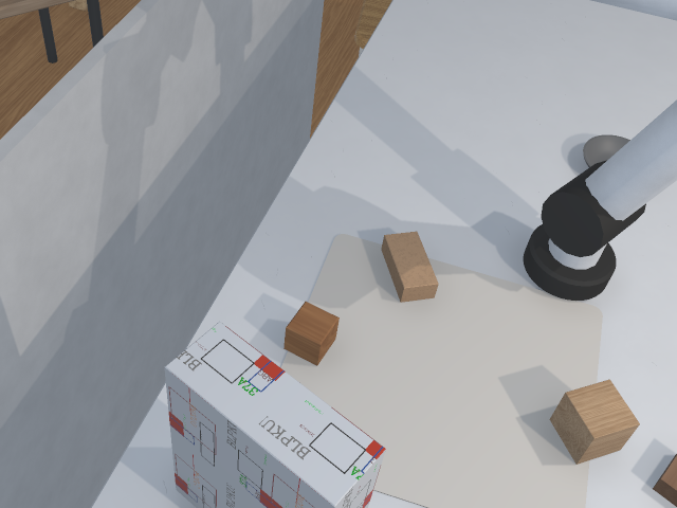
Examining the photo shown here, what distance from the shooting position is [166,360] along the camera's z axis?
1.62 metres

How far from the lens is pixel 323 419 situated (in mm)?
591

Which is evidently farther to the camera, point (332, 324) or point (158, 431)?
point (332, 324)

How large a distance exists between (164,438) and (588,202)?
19.56 inches

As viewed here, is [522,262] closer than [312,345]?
No

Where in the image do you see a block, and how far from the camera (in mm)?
[311,332], 842 mm

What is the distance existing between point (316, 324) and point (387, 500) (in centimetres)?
18.9

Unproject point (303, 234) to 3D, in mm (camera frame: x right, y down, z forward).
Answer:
(-43, -24, 990)

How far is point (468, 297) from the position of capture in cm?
94.9

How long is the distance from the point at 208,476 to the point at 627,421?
1.334 feet

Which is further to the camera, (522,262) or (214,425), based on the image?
(522,262)

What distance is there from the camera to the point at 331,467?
567mm

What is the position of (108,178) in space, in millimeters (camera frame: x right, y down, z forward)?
(-314, -103, 1119)

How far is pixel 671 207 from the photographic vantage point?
109.2 cm

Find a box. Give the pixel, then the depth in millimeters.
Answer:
(260,434), 578 millimeters

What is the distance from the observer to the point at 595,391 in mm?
816

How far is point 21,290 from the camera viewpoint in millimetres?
991

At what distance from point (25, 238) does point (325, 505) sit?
1.878ft

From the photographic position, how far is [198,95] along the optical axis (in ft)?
4.38
